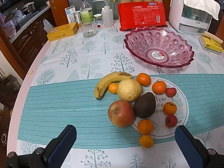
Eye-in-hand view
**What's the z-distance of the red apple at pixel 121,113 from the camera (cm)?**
27.1cm

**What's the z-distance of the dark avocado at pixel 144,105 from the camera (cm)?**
28.7cm

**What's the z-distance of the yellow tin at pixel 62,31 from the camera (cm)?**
53.9cm

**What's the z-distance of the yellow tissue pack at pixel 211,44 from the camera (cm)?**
46.7cm

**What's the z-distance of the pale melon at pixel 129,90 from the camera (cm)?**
29.0cm

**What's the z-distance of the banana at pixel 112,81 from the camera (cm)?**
36.1cm

